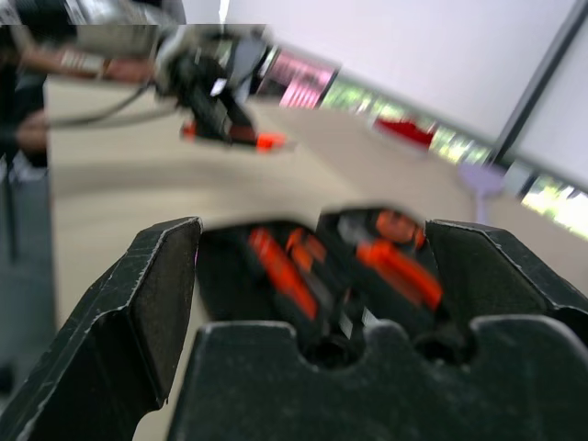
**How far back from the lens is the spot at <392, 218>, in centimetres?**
43.3cm.

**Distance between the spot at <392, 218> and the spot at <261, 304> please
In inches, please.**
8.4in.

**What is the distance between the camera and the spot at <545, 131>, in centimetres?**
75.1cm.

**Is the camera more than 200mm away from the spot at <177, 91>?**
Yep.

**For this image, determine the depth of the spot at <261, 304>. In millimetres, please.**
296mm.

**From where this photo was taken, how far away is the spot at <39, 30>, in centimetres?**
29.8cm.

